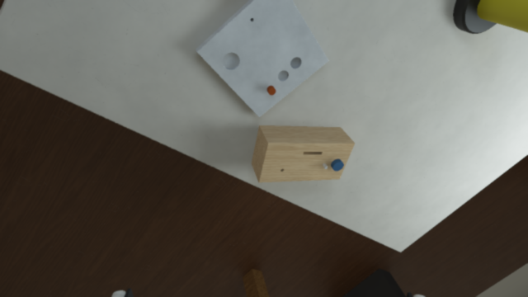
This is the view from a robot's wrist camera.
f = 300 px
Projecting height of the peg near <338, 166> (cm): 0.8
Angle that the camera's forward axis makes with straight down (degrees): 40
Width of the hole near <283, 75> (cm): 1.6
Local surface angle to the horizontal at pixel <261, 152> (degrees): 89
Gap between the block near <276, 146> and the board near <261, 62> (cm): 2.1
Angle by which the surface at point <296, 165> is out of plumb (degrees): 90
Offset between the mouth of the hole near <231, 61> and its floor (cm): 0.5
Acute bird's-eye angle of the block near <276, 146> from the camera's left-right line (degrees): 11
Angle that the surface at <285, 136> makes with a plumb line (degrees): 0
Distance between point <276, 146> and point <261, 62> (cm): 12.3
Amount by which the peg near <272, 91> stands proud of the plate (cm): 0.8
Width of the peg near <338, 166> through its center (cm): 2.0
